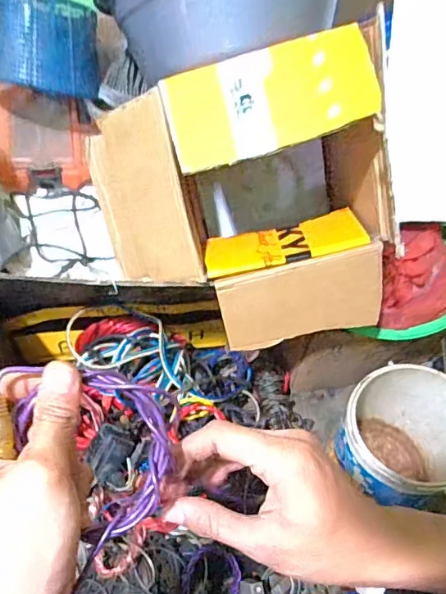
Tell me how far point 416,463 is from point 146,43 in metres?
0.69

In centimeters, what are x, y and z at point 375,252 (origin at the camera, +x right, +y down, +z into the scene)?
(16.8, -3.5, 59.2)

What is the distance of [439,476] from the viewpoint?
2.393ft

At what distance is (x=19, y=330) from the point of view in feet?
2.62

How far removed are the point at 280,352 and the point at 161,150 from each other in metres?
0.37

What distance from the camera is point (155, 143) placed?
594 mm

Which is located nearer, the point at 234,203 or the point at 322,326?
the point at 322,326

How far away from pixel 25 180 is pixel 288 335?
46.3cm

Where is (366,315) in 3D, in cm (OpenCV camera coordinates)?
(17.6, 3.5, 62.8)

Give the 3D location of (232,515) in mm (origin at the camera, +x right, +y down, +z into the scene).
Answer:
(6, 119, 243)

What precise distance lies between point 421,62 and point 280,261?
1.229 feet

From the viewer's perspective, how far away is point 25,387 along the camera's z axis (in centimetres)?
23.6

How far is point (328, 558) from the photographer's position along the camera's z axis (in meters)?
0.23

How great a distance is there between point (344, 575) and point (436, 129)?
70.2cm

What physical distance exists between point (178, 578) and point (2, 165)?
65.6 centimetres

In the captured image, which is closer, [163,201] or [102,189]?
[163,201]

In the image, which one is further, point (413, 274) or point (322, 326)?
point (413, 274)

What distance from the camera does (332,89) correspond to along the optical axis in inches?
20.78

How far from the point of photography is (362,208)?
650 millimetres

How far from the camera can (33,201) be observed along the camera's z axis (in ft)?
2.59

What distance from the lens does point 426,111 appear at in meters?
0.80
